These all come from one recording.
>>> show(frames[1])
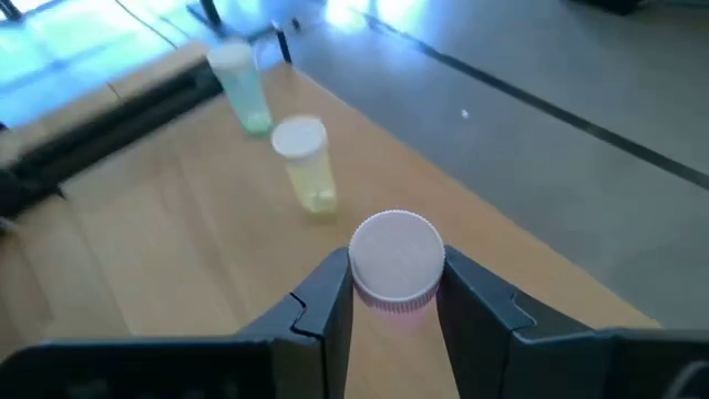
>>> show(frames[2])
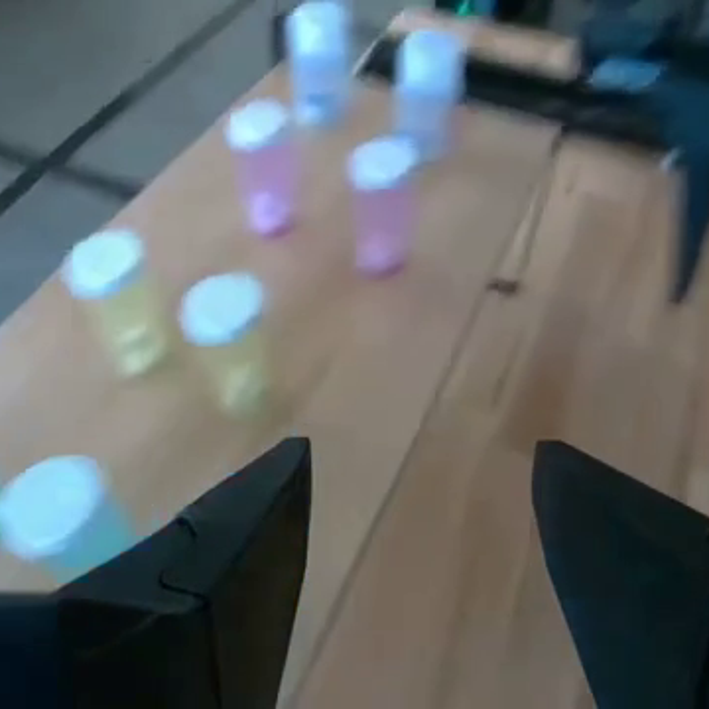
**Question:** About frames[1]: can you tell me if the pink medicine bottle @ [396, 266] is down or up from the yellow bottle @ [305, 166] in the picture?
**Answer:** down

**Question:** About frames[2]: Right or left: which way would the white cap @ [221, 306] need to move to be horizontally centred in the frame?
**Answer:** right

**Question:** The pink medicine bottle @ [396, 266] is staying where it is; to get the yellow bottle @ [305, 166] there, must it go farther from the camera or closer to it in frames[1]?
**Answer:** closer

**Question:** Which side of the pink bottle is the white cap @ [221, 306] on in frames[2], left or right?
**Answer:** left

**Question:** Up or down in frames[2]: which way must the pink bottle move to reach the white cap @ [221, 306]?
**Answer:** down

